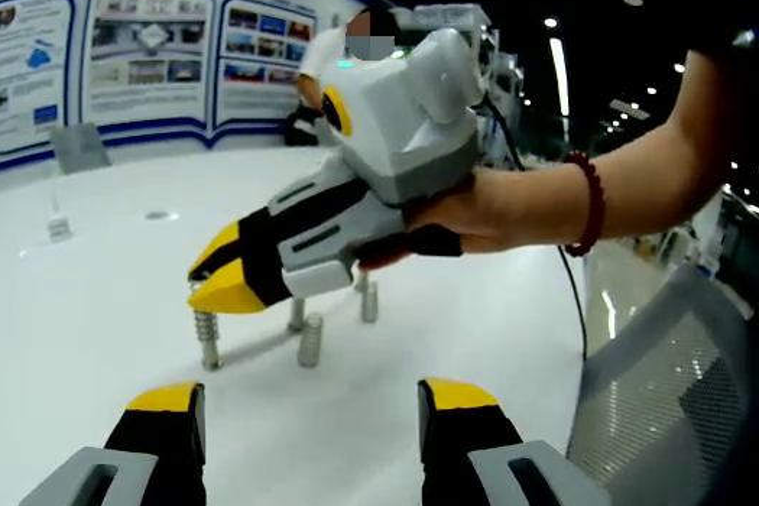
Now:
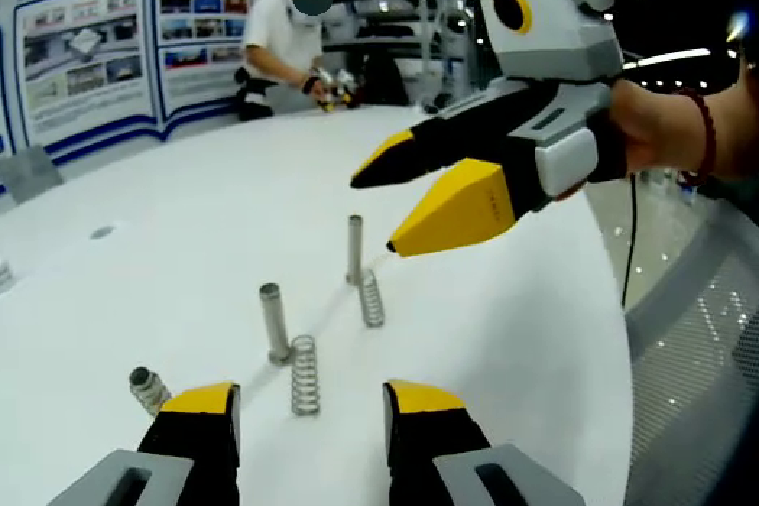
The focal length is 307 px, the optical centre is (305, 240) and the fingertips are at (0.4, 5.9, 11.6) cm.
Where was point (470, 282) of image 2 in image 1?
[451, 303]
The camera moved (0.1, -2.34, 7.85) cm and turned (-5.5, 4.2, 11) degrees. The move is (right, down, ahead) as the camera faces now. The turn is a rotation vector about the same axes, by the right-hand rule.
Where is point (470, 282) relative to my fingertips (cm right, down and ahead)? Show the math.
Match in image 1: (451, 303)
Lens distortion: noticeable, but triangulation still works here
Corrected for the turn = (451, 303) rotated by (5.5, -4.2, -11) degrees = (429, 246)
Shift in x = 429 − 470 = -41 px
Pixels from centre = 429 − 305 = 124 px
Depth = (focal length × move right − pixels from centre × move ahead) / shift = (307 × 0.1 − 124 × 7.85) / (-41) = (30.7 − 973.4) / (-41) = -942.7 / (-41) = 23.0 cm
Right of the camera ≈ 13.9 cm
Down from the camera ≈ 3.6 cm
Offset = (right, down, depth) − fingertips = (13.9, 3.6, 23.0) − (0.4, 5.9, 11.6) = (13.5, -2.3, 11.4) cm
Between the fingers? no
